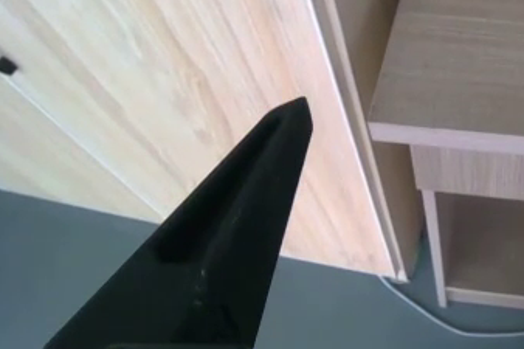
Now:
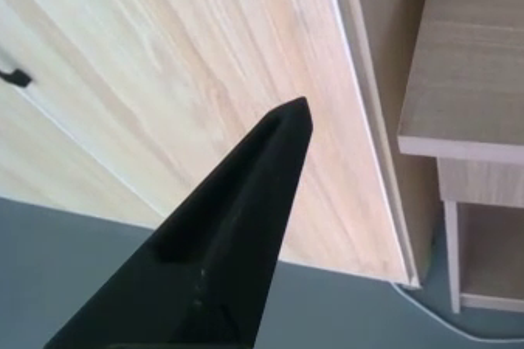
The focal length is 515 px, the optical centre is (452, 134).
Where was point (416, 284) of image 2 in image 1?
[403, 278]
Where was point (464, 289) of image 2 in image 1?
[449, 282]
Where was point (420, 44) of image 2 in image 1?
[395, 34]
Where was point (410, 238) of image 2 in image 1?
[394, 230]
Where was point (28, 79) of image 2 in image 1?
[14, 67]
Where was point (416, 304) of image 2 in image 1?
[404, 299]
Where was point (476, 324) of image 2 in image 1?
[464, 319]
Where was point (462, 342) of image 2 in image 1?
[448, 335]
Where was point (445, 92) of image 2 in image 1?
[417, 80]
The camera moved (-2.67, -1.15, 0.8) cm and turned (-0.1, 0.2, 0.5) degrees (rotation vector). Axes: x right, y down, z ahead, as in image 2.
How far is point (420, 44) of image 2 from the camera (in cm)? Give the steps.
Same point in image 1: (395, 34)
Lens distortion: small
With the camera's turn undone = (395, 34) rotated by (0.1, -0.2, -0.5) degrees = (392, 34)
Disparity in x = 392 - 420 = -28 px
Pixels from centre = 392 - 452 = -60 px
Depth = (focal length * move right - pixels from centre * move ahead) / disparity = (515 * (-2.67) - (-60) * 0.8) / (-28) = (-1375.05 - (-48)) / (-28) = -1327.05 / (-28) = 47.4 cm
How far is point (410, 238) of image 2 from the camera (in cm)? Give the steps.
Same point in image 1: (394, 230)
Lens distortion: small
With the camera's turn undone = (394, 230) rotated by (0.1, -0.2, -0.5) degrees = (393, 230)
Disparity in x = 393 - 410 = -17 px
Pixels from centre = 393 - 452 = -59 px
Depth = (focal length * move right - pixels from centre * move ahead) / disparity = (515 * (-2.67) - (-59) * 0.8) / (-17) = (-1375.05 - (-47.2)) / (-17) = -1327.85 / (-17) = 78.1 cm
